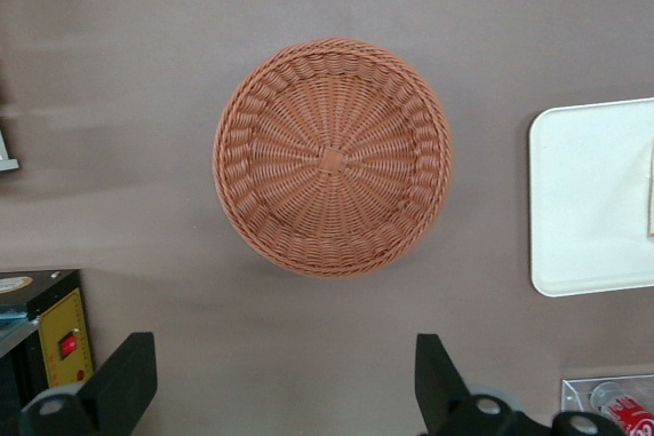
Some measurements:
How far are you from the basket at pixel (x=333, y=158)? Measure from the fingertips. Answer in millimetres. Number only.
439
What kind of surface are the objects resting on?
A plain grey surface
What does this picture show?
A robot gripper's camera looks down at a round woven basket on a grey surface, with a white tray and a few other objects around the edges.
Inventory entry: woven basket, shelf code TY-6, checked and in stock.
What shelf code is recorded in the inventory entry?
TY-6
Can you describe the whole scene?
A round, brownish woven basket sits near the top middle of a grey surface, with a white rectangular tray partly in view on the right. At the lower left is a black and yellow device with a red switch, and at the lower right a clear container holds something with a red label. Two dark gripper fingers reach in from the bottom edge.
